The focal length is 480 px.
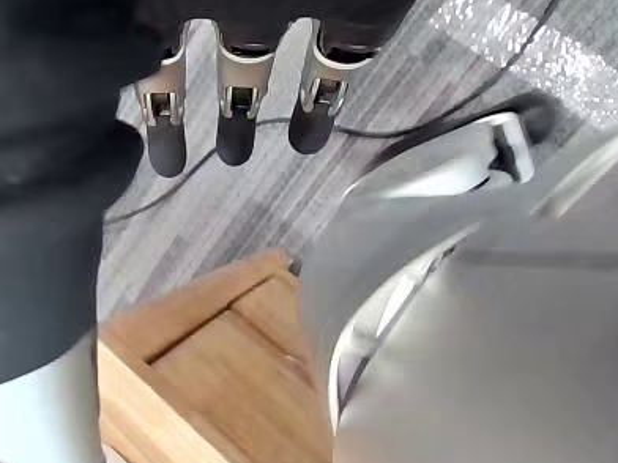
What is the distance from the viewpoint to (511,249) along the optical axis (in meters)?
0.16

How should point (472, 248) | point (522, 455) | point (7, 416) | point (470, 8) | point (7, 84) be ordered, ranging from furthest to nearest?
point (470, 8) → point (472, 248) → point (522, 455) → point (7, 416) → point (7, 84)

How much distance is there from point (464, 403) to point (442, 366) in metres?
0.01

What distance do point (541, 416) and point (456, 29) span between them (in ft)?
1.73

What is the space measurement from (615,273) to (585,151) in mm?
66

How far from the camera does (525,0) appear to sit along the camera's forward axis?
1.769 ft

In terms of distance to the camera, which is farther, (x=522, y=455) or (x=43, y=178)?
(x=522, y=455)

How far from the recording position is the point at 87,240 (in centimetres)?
5.9

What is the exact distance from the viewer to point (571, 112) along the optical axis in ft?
1.79

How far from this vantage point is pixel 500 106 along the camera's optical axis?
560mm

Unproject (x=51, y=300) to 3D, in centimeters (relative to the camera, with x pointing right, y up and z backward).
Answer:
(-3.3, -0.9, -5.7)

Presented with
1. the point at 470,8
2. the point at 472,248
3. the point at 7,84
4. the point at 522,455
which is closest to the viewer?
the point at 7,84

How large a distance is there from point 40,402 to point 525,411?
0.352 feet

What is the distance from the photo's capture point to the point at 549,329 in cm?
13.1

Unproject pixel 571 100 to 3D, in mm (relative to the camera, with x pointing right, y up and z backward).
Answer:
(275, 141, -545)

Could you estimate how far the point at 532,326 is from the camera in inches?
5.29

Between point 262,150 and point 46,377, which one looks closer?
point 46,377

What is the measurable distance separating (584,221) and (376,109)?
462 millimetres

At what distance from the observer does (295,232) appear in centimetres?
62.8

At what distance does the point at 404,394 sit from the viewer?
6.14 inches

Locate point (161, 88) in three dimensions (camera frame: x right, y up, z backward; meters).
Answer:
(-0.043, 0.042, -0.134)

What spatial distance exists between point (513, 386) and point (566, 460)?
0.067 feet

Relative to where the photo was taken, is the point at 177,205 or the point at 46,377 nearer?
the point at 46,377
